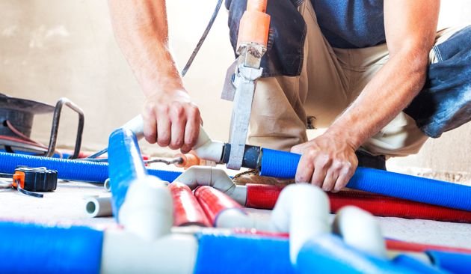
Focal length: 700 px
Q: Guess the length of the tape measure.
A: 0.081 metres
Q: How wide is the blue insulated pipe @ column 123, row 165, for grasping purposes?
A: 0.048 metres
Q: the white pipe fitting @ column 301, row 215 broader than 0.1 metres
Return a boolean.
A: false
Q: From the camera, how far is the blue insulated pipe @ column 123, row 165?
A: 0.922 metres
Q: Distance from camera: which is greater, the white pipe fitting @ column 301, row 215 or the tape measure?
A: the tape measure
